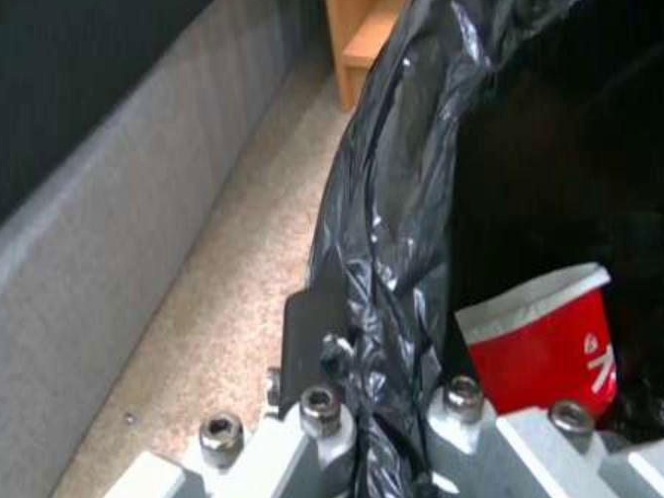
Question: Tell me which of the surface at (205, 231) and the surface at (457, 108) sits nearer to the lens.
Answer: the surface at (457, 108)

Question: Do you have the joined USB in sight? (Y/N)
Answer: N

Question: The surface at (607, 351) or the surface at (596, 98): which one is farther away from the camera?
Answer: the surface at (607, 351)

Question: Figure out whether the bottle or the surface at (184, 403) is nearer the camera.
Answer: I can't see the bottle here.

